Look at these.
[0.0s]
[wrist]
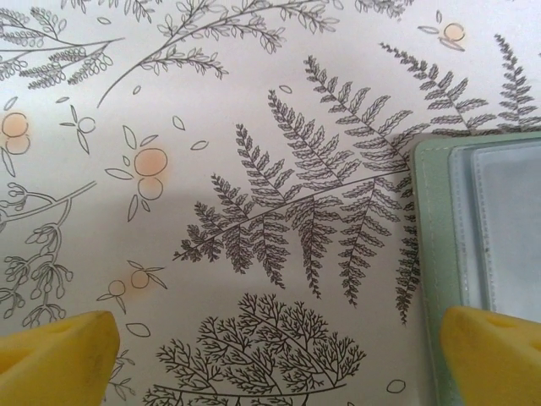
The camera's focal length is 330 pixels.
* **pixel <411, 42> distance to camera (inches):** 4.9
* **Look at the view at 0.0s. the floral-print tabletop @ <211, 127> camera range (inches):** 4.9
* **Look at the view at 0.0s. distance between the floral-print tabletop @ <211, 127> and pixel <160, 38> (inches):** 1.7
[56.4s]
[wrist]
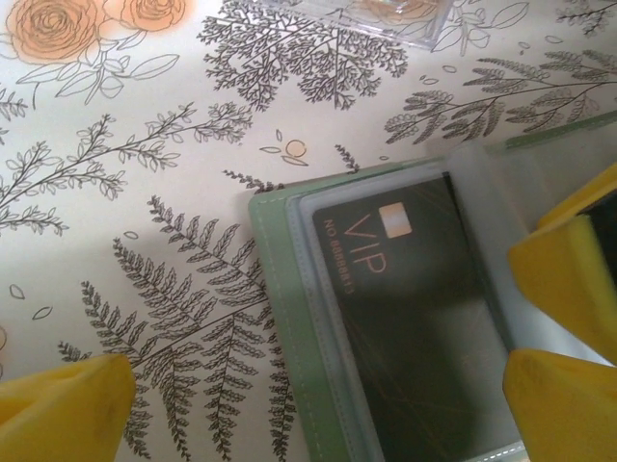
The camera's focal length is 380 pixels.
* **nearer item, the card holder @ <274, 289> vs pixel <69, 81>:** card holder @ <274, 289>
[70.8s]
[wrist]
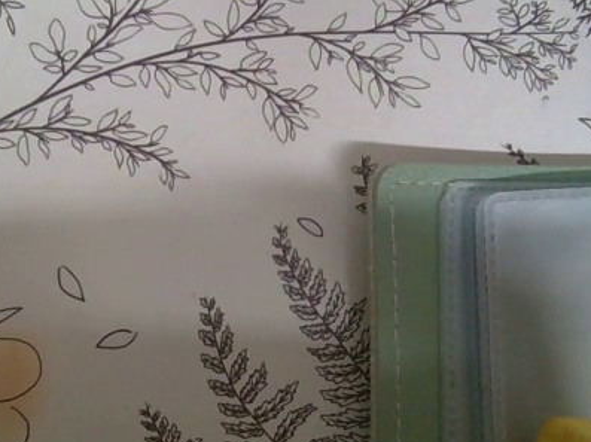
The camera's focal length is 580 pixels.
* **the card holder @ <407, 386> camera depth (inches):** 3.9
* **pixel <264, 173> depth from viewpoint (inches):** 4.1
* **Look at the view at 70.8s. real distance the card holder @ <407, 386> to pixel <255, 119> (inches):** 2.1
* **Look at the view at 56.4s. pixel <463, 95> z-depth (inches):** 5.9
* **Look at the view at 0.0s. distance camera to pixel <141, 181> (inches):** 4.9
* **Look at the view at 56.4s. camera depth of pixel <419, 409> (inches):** 4.4
